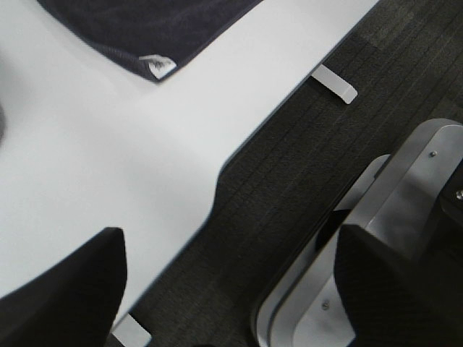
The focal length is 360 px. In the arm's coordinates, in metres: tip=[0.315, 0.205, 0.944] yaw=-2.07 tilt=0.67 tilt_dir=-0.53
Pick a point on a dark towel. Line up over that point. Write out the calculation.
Dark towel: pixel (152, 37)
Going straight down, the gripper lands at: (215, 269)
Offset right in the picture ≈ -0.077 m
Offset up in the picture ≈ 0.237 m
Picture right, in the arm's axes = (cos(yaw), sin(yaw)) = (cos(-2.07), sin(-2.07)) = (-0.479, -0.878)
Picture up, in the arm's axes = (-sin(yaw), cos(yaw)) = (0.878, -0.479)
Move = offset right × picture right + offset up × picture up = -0.077 × (-0.479, -0.878) + 0.237 × (0.878, -0.479) = (0.245, -0.046) m
New position = tip + move = (0.315, 0.205) + (0.245, -0.046) = (0.560, 0.159) m
Length of the move = √(0.245² + (-0.046)²) = 0.249 m
Lined up to begin with (within 0.02 m)? 0.249 ≥ 0.02, so no
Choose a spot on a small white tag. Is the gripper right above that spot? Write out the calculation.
Small white tag: pixel (161, 65)
Going straight down, the gripper lands at: (215, 269)
Offset right in the picture ≈ -0.064 m
Offset up in the picture ≈ 0.202 m
Picture right, in the arm's axes = (cos(yaw), sin(yaw)) = (cos(-2.07), sin(-2.07)) = (-0.479, -0.878)
Picture up, in the arm's axes = (-sin(yaw), cos(yaw)) = (0.878, -0.479)
Move = offset right × picture right + offset up × picture up = -0.064 × (-0.479, -0.878) + 0.202 × (0.878, -0.479) = (0.208, -0.041) m
New position = tip + move = (0.315, 0.205) + (0.208, -0.041) = (0.523, 0.164) m
Length of the move = √(0.208² + (-0.041)²) = 0.212 m
Lined up (within 0.02 m)? 0.212 ≥ 0.02, so no
